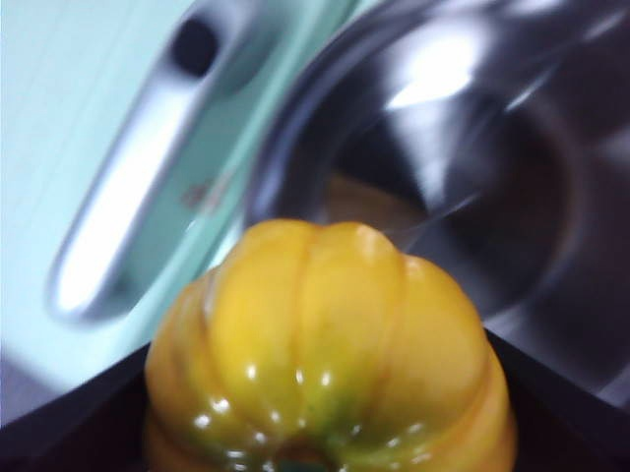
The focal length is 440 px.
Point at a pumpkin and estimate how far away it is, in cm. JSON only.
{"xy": [325, 353], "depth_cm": 7.4}
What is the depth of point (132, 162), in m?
0.159
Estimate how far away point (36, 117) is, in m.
0.192
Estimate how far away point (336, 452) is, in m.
0.075
